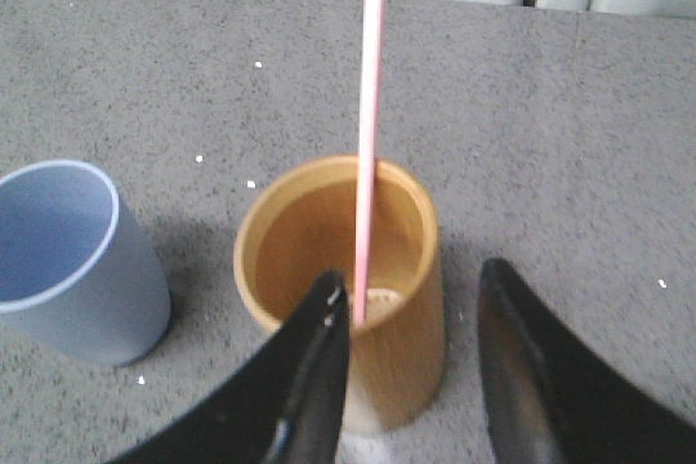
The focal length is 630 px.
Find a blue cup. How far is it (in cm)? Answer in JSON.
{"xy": [84, 290], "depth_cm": 28.0}
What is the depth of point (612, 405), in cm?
6.9
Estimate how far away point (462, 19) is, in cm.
52.1
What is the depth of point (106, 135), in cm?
46.6
